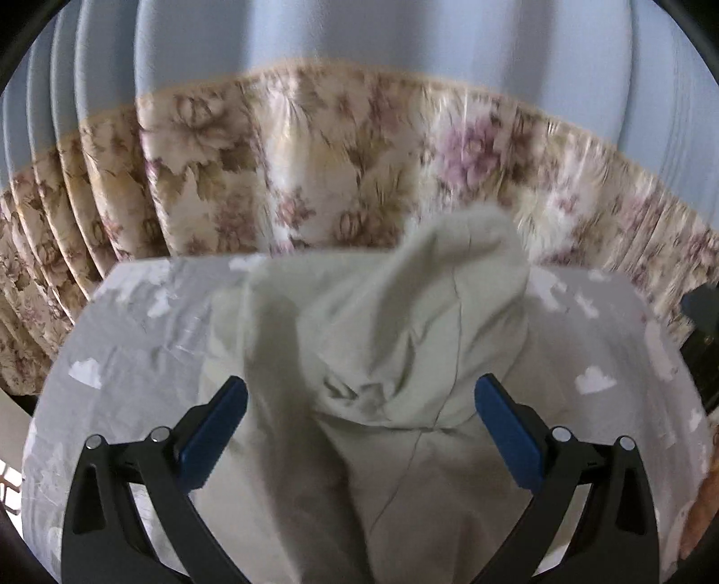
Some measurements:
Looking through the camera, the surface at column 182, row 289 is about 11.9 inches away.
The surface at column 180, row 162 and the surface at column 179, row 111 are 3.0 inches apart.
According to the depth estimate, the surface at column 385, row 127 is 14.0 inches from the camera.
